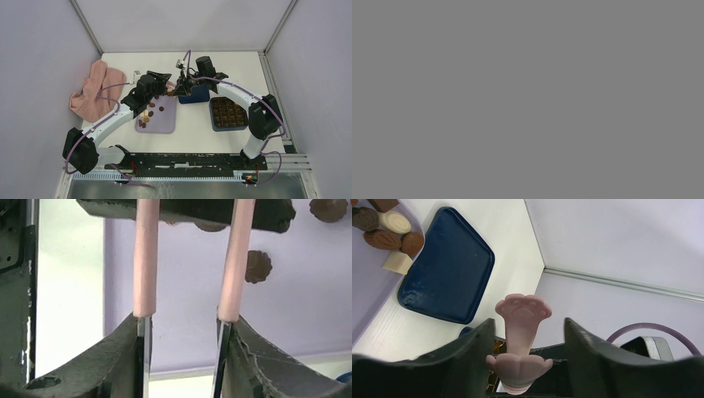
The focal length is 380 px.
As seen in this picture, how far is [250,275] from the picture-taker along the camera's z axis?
323 millimetres

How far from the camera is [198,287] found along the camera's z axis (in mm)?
350

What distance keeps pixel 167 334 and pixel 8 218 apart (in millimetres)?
262

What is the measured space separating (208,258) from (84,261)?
14.4 cm

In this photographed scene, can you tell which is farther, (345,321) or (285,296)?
(285,296)

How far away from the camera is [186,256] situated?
14.26 inches

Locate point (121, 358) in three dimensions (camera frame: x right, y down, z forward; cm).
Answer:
(-1.3, 1.4, 9.2)

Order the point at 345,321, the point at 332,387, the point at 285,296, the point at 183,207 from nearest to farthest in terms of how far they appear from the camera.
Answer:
1. the point at 332,387
2. the point at 183,207
3. the point at 345,321
4. the point at 285,296

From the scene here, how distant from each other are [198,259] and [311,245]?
0.103 meters

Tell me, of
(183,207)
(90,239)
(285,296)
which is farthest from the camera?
(90,239)

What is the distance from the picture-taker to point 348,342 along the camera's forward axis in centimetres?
28.9

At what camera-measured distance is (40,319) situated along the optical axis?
1.378 ft

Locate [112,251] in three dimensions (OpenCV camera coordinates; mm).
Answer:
(-67, -50, 400)

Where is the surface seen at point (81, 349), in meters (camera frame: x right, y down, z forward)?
(-0.096, 0.051, 0.390)

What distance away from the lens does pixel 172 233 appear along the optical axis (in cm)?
37.4

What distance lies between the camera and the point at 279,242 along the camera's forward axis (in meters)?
0.329

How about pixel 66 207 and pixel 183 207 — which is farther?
pixel 66 207

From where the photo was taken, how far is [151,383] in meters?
0.351

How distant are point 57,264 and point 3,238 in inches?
3.50

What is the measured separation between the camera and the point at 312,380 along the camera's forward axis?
0.242 ft

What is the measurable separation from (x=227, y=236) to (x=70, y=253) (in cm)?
18.3

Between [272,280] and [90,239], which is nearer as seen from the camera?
[272,280]

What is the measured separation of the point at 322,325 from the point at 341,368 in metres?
0.035
